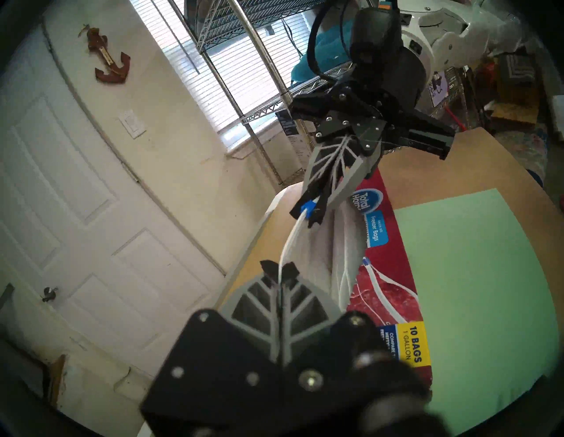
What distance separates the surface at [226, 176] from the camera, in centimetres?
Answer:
106.9
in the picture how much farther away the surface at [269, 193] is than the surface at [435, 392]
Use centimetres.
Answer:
107.4
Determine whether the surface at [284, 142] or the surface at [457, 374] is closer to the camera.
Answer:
surface at [457, 374]
